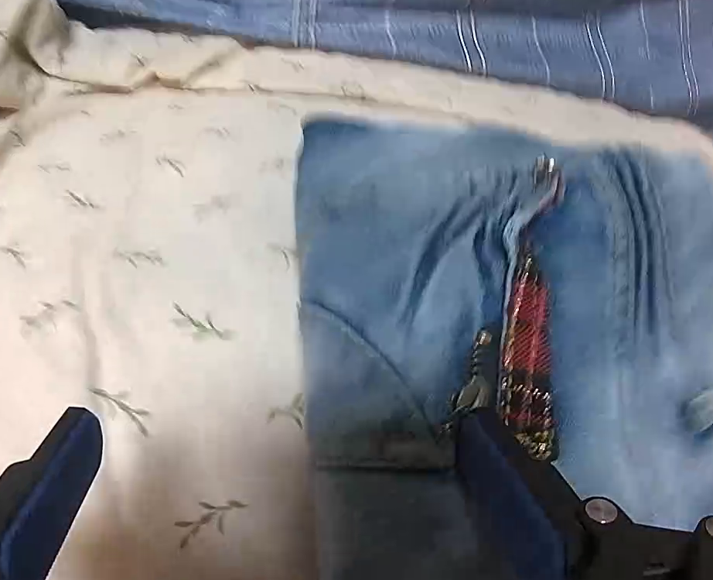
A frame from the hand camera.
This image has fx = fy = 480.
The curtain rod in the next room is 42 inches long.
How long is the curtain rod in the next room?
The curtain rod is 42 inches long.
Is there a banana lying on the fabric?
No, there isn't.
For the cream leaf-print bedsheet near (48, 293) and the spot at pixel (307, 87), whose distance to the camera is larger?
the spot at pixel (307, 87)
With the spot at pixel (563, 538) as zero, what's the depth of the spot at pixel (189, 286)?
13.4 cm
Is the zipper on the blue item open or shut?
The zipper is at least partly open, with plaid fabric showing inside.
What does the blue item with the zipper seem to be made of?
It seems to be made of denim.
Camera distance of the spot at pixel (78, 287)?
19.0 cm
